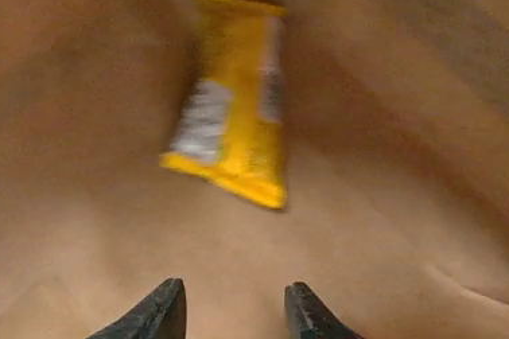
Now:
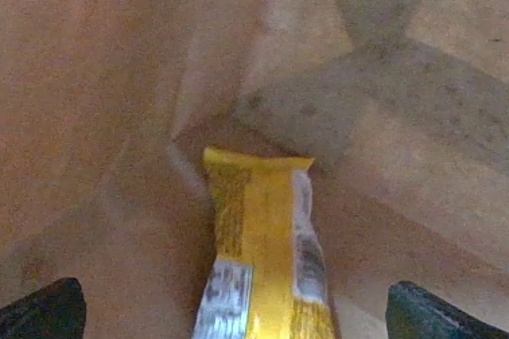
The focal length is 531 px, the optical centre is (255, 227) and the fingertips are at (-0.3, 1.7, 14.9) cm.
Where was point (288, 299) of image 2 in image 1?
[253, 117]
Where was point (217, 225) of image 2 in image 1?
[208, 53]
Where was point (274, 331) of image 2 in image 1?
[240, 139]
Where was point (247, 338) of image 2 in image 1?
[221, 141]
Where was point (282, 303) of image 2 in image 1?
[248, 120]
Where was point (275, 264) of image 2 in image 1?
[248, 88]
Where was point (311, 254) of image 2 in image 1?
[275, 87]
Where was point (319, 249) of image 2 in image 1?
[282, 83]
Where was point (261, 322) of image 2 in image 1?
[233, 128]
